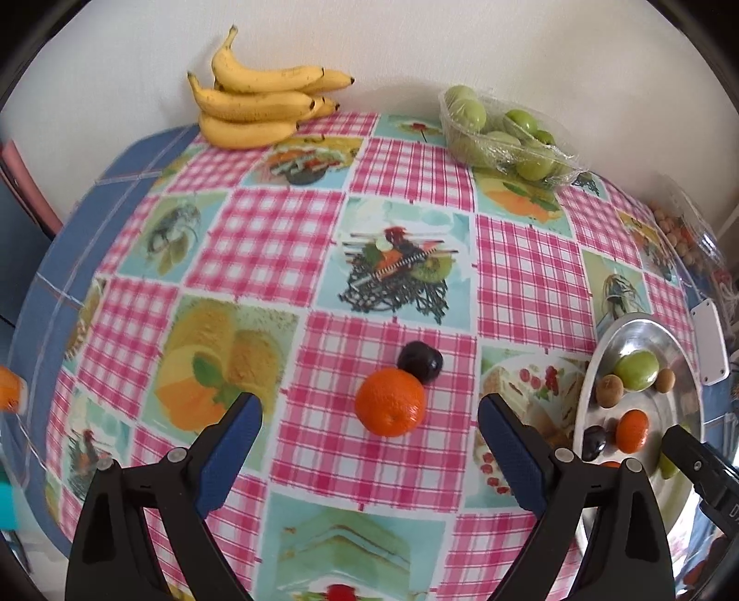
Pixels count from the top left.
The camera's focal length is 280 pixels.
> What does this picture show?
A gripper is held over a table with a pink-and-white checked, food-printed cover, with various fruits on it and a metal plate of small round items at the right.
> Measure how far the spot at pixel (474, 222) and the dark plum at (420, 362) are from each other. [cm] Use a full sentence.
The vector from the spot at pixel (474, 222) to the dark plum at (420, 362) has a length of 15.4 cm.
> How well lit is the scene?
Brightly and fairly evenly lit
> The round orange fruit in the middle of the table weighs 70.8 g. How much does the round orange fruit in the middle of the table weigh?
It weighs 70.8 g.
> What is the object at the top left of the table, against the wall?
A bunch of bananas
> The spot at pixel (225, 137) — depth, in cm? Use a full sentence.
From the viewpoint of this photo, the spot at pixel (225, 137) is 28.5 cm away.
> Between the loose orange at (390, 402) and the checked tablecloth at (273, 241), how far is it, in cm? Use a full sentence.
The distance separating the checked tablecloth at (273, 241) and the loose orange at (390, 402) is roughly 17.0 cm.
